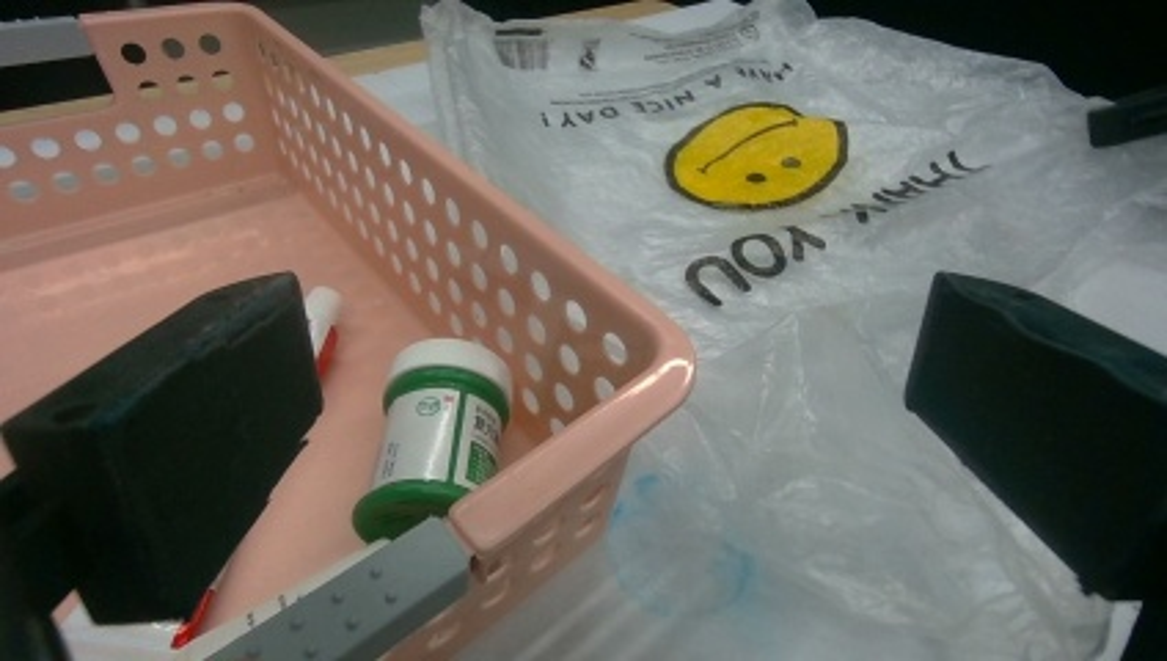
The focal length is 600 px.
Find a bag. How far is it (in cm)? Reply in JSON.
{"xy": [827, 276], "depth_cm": 29.3}
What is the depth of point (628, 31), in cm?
47.0
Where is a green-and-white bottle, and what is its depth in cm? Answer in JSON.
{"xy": [433, 425], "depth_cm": 16.6}
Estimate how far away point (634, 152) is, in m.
0.365
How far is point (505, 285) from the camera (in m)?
0.180
